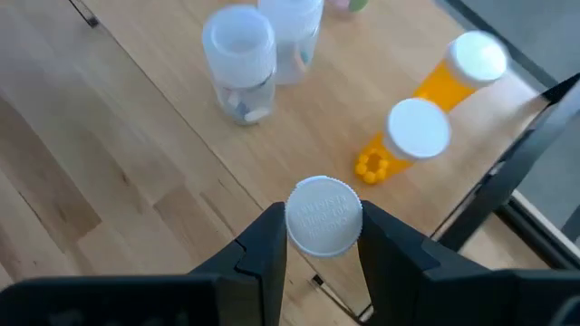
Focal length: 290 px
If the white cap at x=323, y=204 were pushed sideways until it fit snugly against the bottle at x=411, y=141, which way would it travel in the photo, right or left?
right

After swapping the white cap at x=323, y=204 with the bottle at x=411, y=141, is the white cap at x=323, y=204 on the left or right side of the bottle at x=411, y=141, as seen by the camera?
right

